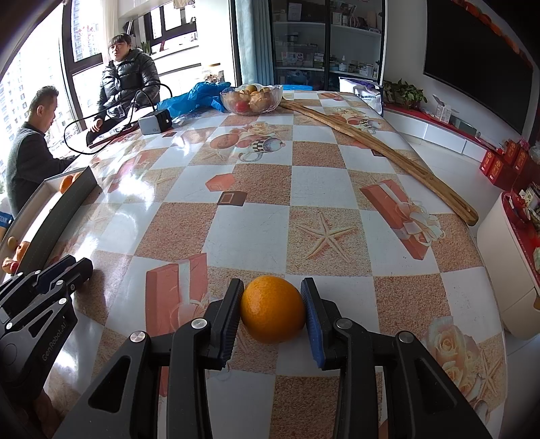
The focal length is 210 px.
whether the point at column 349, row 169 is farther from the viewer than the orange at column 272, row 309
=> Yep
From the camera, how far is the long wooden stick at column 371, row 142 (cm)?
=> 24.4 centimetres
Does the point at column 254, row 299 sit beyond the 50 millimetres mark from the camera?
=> Yep
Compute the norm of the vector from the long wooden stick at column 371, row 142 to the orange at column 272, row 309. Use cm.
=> 25.8 centimetres
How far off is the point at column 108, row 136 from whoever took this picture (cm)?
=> 37.6 centimetres
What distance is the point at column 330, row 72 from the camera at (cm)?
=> 131.7 centimetres
